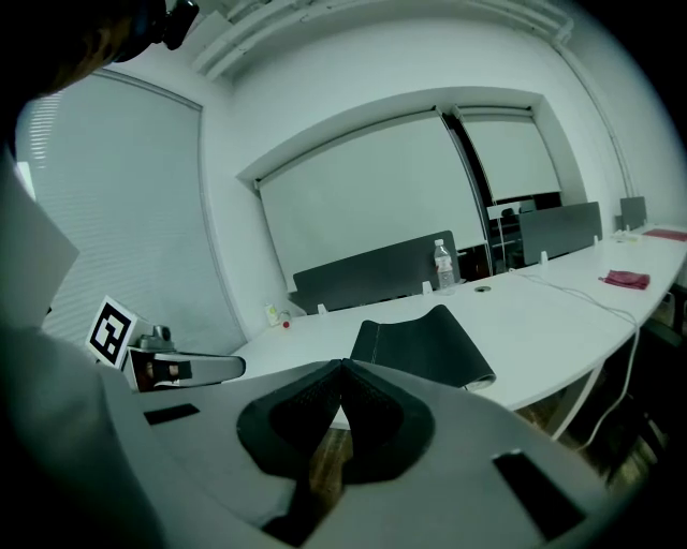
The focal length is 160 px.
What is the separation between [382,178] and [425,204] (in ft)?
0.892

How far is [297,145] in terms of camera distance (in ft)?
2.617

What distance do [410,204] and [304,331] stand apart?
83.2cm

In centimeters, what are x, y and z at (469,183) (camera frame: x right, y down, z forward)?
(69.0, -52.0, 67.9)

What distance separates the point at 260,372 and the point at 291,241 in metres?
0.785

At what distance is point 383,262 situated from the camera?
70.5 cm

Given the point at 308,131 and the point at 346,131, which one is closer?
the point at 308,131

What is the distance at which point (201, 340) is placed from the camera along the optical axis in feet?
1.766

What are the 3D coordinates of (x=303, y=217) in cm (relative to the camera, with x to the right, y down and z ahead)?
(-25.0, -38.1, 95.2)

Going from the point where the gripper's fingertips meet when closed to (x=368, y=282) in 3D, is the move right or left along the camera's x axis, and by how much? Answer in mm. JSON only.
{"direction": "right", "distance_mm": 124}

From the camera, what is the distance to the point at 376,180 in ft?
2.637

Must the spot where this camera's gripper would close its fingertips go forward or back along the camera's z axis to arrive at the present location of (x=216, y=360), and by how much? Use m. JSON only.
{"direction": "forward", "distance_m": 0.031}

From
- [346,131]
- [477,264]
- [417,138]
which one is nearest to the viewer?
[417,138]

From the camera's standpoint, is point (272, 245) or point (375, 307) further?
point (272, 245)

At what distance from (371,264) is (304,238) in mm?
490

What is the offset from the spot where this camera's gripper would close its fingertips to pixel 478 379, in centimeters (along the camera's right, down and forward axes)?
(22.6, 11.1, 8.6)

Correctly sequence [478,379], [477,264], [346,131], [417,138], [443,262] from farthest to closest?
1. [477,264]
2. [346,131]
3. [417,138]
4. [443,262]
5. [478,379]

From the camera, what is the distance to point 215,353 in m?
0.579

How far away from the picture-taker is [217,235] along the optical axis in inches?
27.37

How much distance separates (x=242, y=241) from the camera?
85.0 centimetres

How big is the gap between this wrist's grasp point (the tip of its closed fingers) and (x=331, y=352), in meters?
0.403

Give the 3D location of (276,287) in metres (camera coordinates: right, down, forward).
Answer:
(-0.453, 0.064, 1.044)

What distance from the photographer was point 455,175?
69.0 centimetres

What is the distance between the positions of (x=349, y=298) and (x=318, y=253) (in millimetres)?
362

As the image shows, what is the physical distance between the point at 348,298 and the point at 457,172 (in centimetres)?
91.8

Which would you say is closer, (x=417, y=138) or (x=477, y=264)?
(x=417, y=138)

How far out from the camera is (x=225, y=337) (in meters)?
0.654
